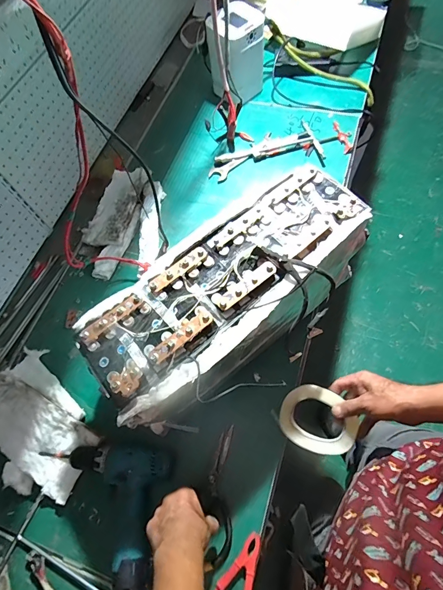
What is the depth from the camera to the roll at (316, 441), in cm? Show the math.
Opposite edges: (278, 419), (360, 420)
Physical span across the line of sight ≈ 14.0 cm
Apparent span = √((360 − 278)² + (420 − 419)²) = 82 px
Focal length ≈ 340 px
Depth = focal length × physical span ÷ apparent span = 340 × 14.0 ÷ 82 = 58.0 cm
